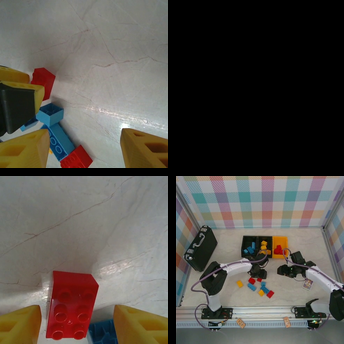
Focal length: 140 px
| the red brick near <71, 305> z distance from camera (inches) | 3.8 |
| the spot at pixel <83, 270> z distance from camera (inches) | 4.4 |
| the spot at pixel <153, 192> z distance from camera (inches) | 4.1 |
